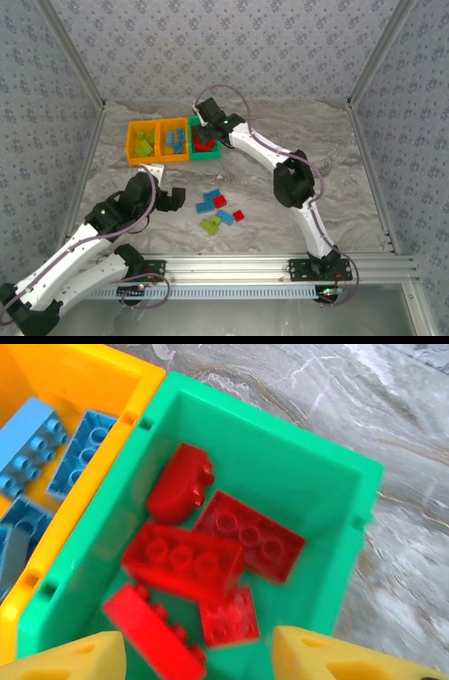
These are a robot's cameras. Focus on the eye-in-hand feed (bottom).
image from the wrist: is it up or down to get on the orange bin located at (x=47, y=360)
Up.

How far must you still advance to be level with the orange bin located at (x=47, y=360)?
15.3 cm.

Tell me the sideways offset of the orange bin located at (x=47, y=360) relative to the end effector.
8.9 cm to the left.

